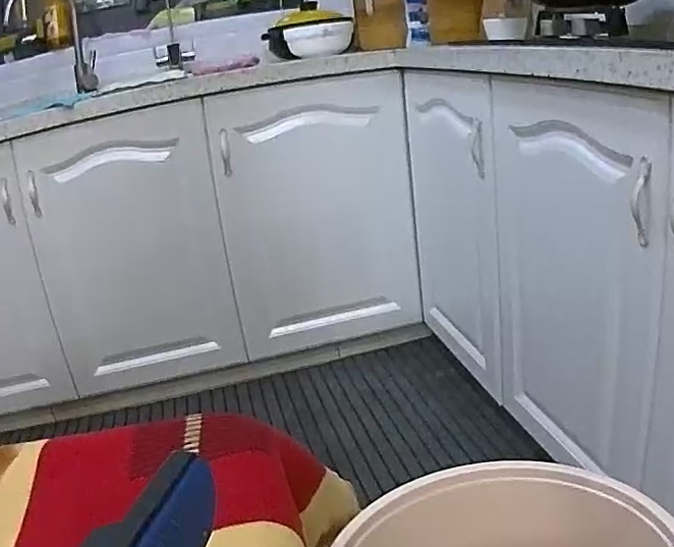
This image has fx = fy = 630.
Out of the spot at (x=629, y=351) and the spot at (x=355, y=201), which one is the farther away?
The spot at (x=355, y=201).
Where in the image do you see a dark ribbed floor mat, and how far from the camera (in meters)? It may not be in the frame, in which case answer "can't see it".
(x=393, y=403), 1.38 metres
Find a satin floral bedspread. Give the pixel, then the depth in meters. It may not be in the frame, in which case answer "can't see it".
can't see it
